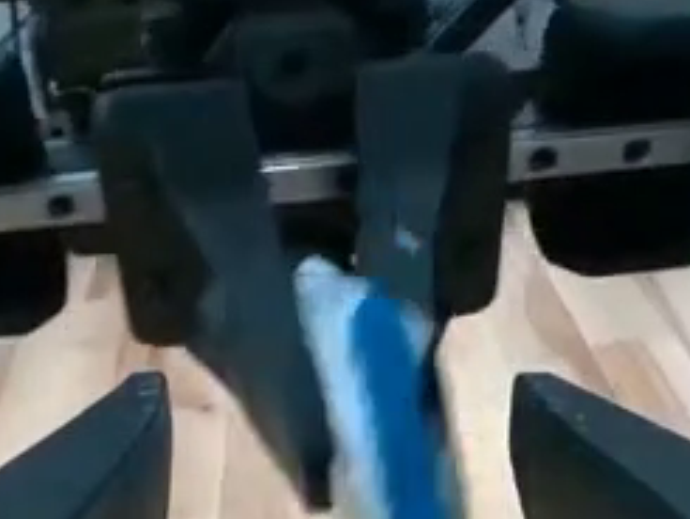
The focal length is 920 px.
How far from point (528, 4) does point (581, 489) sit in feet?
1.82

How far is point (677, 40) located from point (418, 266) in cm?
7.2

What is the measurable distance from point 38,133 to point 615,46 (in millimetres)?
113

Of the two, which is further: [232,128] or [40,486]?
[232,128]

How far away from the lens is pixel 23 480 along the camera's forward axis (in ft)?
0.24

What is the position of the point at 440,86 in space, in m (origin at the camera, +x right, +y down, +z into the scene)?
(0.016, -0.031, 0.163)

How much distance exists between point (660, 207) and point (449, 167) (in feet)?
0.24

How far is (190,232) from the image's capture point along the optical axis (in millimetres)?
155

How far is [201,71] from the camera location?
190 mm

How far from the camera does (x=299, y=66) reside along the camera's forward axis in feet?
0.60

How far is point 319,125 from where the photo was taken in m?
0.19

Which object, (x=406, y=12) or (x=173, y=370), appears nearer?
(x=406, y=12)

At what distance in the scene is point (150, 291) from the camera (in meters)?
0.18

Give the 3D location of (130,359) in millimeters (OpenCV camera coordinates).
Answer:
(-111, 51, 460)

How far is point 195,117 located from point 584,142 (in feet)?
0.27

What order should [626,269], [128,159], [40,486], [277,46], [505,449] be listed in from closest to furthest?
[40,486], [128,159], [277,46], [626,269], [505,449]

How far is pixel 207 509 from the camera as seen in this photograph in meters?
0.36

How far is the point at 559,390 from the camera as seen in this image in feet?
0.33

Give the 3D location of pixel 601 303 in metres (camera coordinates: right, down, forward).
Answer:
(0.134, 0.023, 0.497)

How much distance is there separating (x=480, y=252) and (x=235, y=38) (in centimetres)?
6.5

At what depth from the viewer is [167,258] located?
0.552 feet

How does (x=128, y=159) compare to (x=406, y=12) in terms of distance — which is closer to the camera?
(x=128, y=159)

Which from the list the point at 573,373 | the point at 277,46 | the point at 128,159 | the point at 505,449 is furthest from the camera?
the point at 573,373
